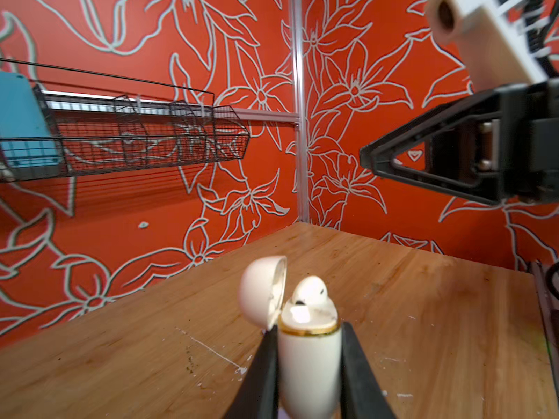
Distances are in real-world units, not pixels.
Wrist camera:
Q: From point x=38, y=168, how far is point x=146, y=223? A rough figure will do.
A: About 0.26 meters, straight-line.
Q: In three-dimensional space, how far apart are point x=320, y=170 and point x=473, y=274? A rough figure will do.
A: Close to 0.59 meters.
Q: Which object has the greater depth, point x=146, y=223 or point x=320, y=170?
A: The more distant is point x=320, y=170.
Q: Which object lies further away from the lens, point x=473, y=274 or point x=38, y=168?
A: It would be point x=473, y=274.
Q: At what distance from the camera does point x=399, y=326 appear? A rough figure will do.
A: Maybe 0.39 meters.
